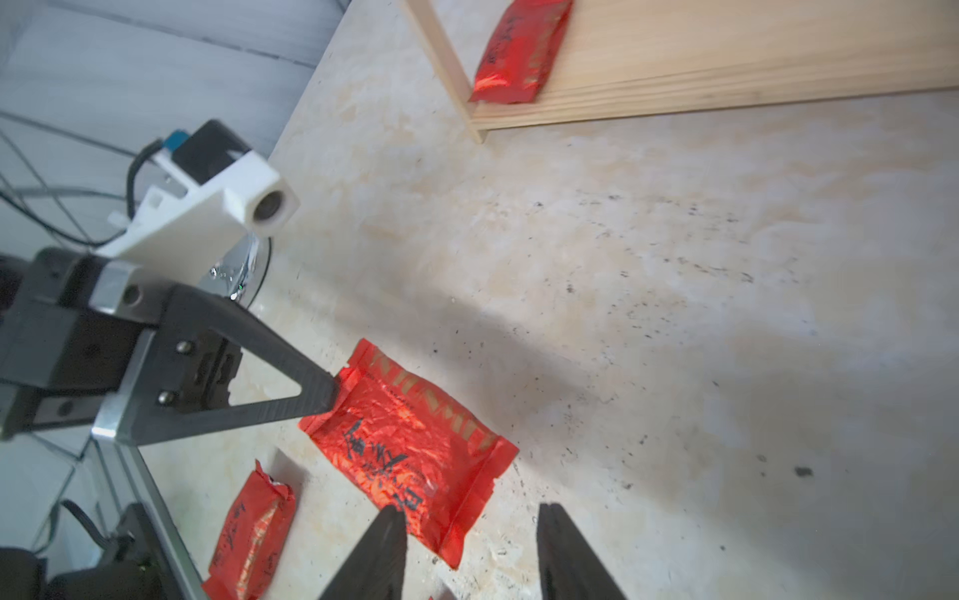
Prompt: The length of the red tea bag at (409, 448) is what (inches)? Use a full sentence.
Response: Based on the photo, the length of the red tea bag at (409, 448) is estimated at 3.2 inches.

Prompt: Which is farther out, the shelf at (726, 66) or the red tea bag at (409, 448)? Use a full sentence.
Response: Of the shelf at (726, 66) and the red tea bag at (409, 448), the camera is farther from the shelf.

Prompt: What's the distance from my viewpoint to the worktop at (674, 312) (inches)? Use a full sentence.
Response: The worktop at (674, 312) has a depth from the camera of 7.4 inches.

